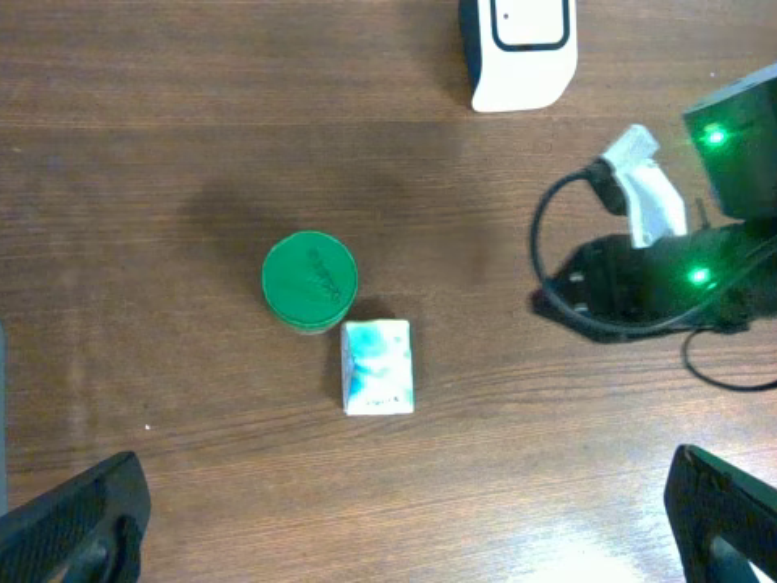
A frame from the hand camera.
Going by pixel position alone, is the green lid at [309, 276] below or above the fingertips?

above

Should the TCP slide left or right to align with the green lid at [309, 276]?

left

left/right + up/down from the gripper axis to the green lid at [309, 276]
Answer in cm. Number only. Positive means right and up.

(-6.9, -7.7)

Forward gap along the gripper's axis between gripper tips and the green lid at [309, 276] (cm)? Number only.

26.0

